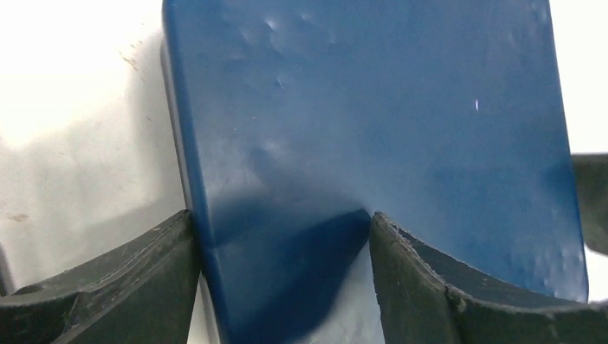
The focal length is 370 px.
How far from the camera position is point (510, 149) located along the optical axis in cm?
17.4

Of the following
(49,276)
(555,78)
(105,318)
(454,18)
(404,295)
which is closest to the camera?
(105,318)

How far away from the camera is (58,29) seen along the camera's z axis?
145mm

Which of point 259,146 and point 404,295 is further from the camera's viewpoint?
point 259,146

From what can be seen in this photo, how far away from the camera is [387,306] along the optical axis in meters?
0.11

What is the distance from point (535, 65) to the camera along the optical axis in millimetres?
183

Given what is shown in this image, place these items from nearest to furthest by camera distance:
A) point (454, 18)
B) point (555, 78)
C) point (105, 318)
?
point (105, 318) → point (454, 18) → point (555, 78)

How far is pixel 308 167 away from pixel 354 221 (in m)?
0.03

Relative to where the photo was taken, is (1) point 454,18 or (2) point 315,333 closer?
(2) point 315,333

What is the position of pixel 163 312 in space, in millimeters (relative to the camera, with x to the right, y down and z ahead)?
(-39, 39, 102)

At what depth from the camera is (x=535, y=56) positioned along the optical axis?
183 mm

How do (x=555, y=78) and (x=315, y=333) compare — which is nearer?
(x=315, y=333)

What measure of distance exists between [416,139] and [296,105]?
54 millimetres

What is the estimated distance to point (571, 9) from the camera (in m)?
0.38

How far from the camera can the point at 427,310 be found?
0.08 metres

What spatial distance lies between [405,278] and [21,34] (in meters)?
0.16

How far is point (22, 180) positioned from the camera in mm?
135

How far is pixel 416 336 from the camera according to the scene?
0.284ft

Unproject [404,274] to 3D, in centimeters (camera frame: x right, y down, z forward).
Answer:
(2.6, 2.6, 9.6)

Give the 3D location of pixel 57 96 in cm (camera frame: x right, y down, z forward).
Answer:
(-9.7, -2.9, 14.4)

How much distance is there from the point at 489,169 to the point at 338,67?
85 mm

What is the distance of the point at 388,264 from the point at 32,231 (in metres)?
0.13

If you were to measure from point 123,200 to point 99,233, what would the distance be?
0.02 m
